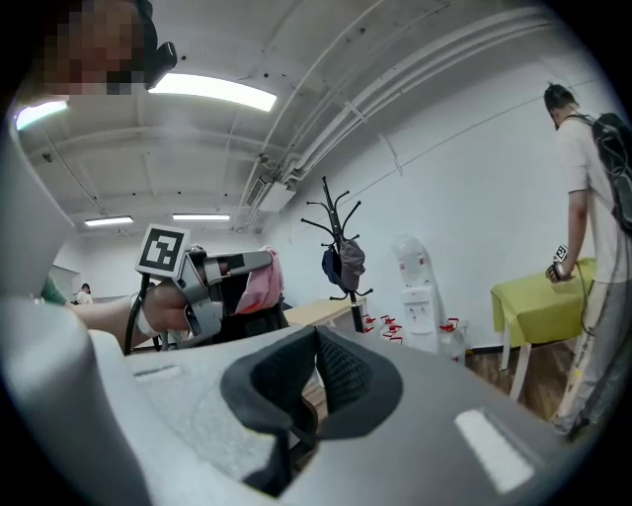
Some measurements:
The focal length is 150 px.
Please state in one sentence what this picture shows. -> The picture shows a white-walled room seen through a wide-angle lens, in which a gripper device holds a pink cloth and a person stands beside a table with a green cover.
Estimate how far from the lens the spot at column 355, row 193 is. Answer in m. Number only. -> 1.98
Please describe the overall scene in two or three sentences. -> The scene is an indoor room with white walls, exposed ceiling pipes and bright ceiling lights, viewed through a fisheye lens. A hand-held gripper with a square black-and-white marker holds a pink cloth on the left, while a person wearing a backpack stands at a green-covered table on the right. A black coat rack, a water dispenser and several large water bottles stand along the wall.
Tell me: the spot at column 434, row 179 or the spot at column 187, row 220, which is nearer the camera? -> spot at column 434, row 179
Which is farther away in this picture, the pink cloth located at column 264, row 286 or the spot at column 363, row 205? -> spot at column 363, row 205
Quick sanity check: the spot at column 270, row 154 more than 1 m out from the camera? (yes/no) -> yes
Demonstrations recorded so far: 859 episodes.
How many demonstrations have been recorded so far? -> 859 episodes
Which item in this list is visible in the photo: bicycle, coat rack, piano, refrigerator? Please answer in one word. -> Rack
